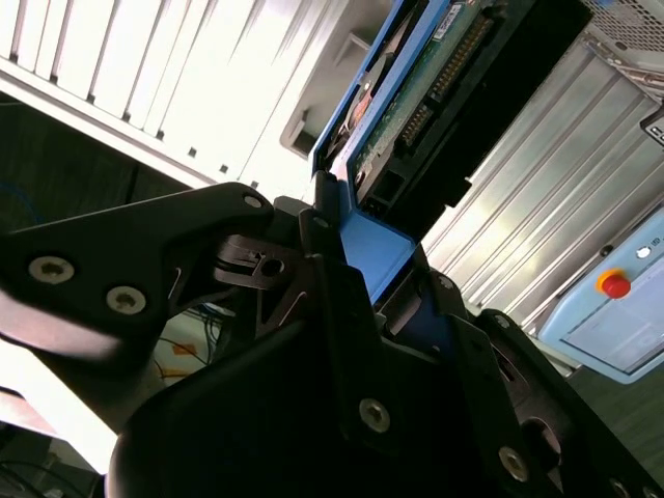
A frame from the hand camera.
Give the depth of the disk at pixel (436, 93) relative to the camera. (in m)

0.119 metres

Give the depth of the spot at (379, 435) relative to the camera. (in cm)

6.4 centimetres

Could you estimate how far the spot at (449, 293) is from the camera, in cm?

12.5 centimetres

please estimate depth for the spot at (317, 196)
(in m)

0.141 metres

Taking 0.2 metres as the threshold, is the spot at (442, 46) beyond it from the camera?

No

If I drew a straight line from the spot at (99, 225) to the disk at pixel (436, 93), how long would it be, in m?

0.094 metres

